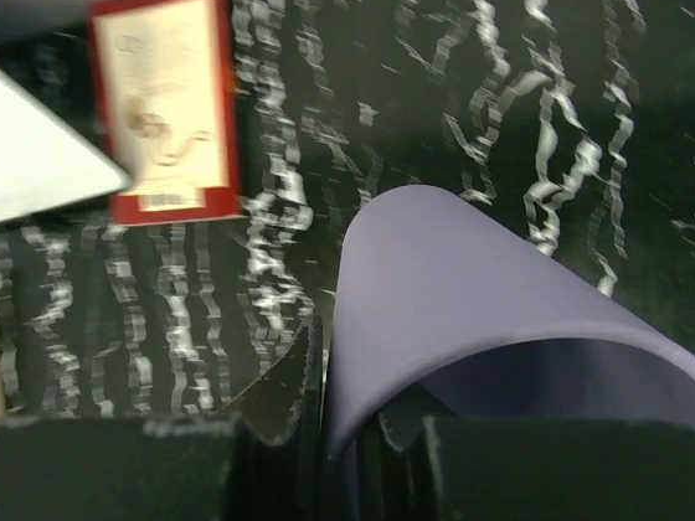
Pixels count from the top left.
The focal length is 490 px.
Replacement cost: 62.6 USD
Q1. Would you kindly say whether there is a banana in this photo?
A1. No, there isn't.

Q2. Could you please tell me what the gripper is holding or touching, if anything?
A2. The gripper appears to be holding a lavender cup.

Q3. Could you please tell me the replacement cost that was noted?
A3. 62.6 USD

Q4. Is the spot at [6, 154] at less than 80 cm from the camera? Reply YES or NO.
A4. YES.

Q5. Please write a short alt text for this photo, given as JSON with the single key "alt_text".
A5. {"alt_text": "A lavender cup at a gripper, above a black surface with white marbled streaks and a red-bordered item nearby."}

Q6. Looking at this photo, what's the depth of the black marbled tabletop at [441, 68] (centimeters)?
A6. Approx. 35.4 cm.

